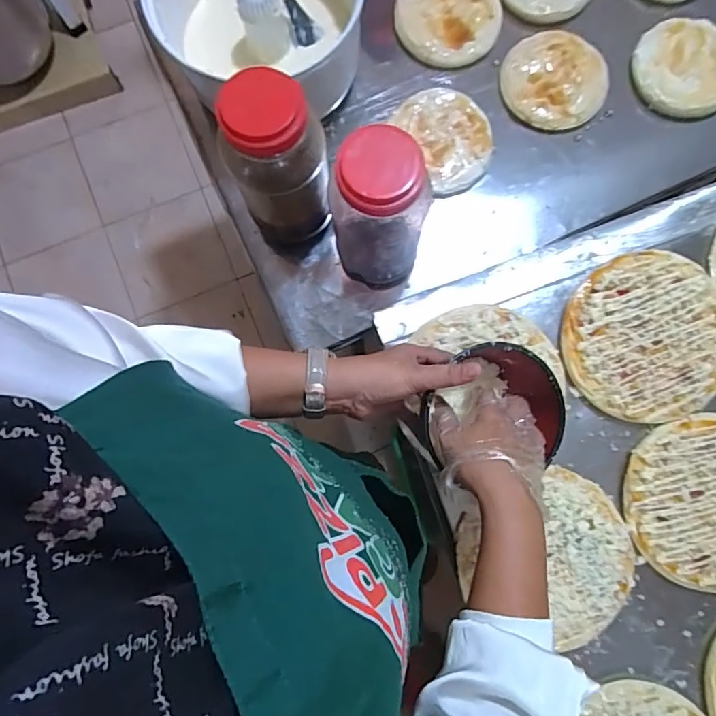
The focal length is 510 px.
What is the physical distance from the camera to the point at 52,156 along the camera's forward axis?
1.737 m

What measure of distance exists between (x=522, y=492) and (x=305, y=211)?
1.453 ft

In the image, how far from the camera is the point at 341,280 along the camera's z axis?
736 mm

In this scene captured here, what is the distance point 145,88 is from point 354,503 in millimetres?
1782

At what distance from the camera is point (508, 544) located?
0.351 m

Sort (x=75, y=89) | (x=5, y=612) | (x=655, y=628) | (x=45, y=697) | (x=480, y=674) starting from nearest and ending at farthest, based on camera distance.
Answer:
(x=45, y=697) → (x=5, y=612) → (x=480, y=674) → (x=655, y=628) → (x=75, y=89)

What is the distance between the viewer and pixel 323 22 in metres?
0.771

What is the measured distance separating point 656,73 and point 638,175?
0.492ft

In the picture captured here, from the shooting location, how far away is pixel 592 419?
60.7 centimetres

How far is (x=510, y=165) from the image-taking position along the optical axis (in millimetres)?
752

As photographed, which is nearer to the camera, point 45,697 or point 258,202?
point 45,697

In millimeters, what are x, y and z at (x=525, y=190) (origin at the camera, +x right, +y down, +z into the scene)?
(247, -241, 749)

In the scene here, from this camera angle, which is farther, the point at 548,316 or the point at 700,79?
the point at 700,79

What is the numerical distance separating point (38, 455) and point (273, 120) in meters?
0.451

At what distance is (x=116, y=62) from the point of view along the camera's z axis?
1.735 meters

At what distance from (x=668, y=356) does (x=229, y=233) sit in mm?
1290

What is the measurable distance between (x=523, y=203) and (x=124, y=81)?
1.541m

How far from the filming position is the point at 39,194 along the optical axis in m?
1.735

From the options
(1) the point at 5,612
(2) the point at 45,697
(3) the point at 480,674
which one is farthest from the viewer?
(3) the point at 480,674

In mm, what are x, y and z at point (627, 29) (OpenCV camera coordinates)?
(411, -493, 787)

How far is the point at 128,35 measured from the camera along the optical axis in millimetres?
1762

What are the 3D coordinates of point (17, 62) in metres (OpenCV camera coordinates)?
(-0.979, -0.847, 1.585)
